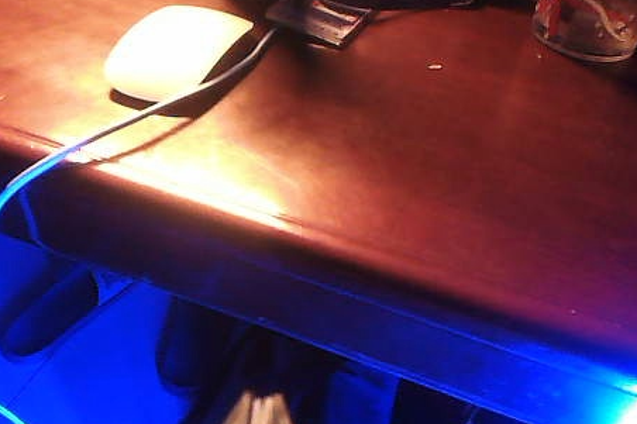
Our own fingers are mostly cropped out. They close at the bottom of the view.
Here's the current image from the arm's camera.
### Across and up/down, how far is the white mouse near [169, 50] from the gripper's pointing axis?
left 8.3cm, down 4.9cm

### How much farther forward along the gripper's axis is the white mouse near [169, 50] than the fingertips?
28.6cm

